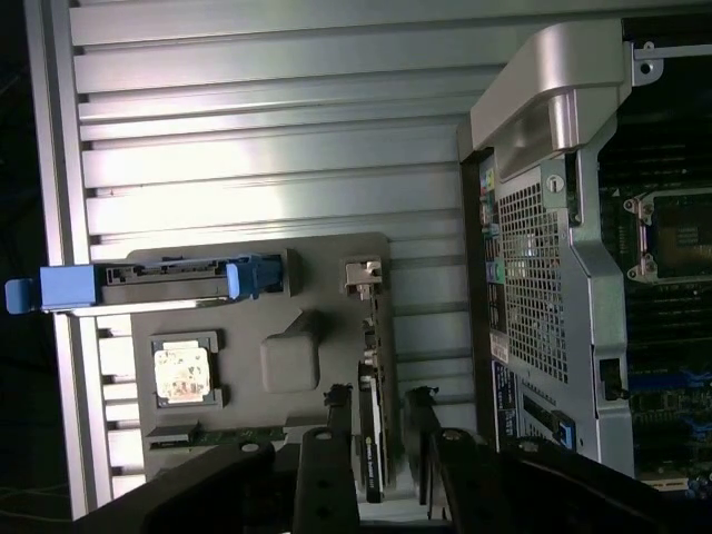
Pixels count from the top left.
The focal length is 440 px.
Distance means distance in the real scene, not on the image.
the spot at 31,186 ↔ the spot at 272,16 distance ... 1158 millimeters
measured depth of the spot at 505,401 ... 357 millimeters
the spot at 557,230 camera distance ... 228 millimeters
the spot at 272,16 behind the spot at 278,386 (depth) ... 136 millimeters
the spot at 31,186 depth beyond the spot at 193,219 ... 816 millimeters
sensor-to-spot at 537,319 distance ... 263 millimeters
